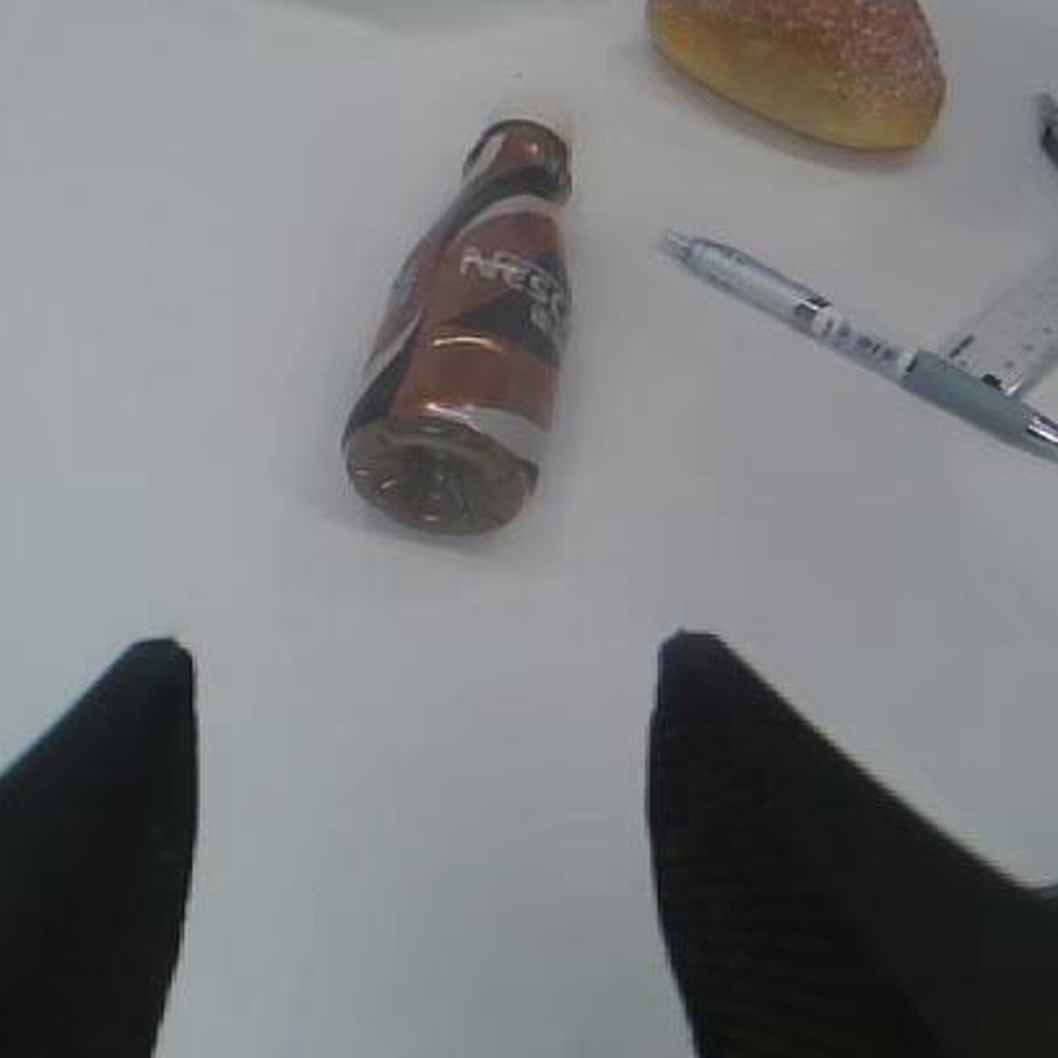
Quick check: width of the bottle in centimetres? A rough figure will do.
Somewhere near 6cm.
